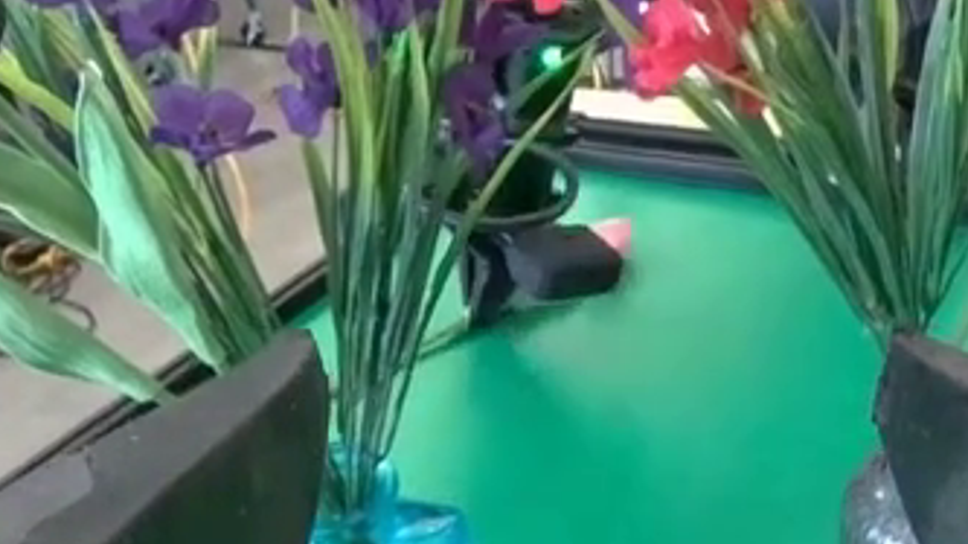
**Question:** tcp to the tulip stem near [27, 132] along the approach axis, how far
A) 20 cm
B) 13 cm
**Answer:** B

**Question:** Sideways move to line up with the tulip stem near [27, 132], please.
A) left 13 cm
B) right 13 cm
**Answer:** A

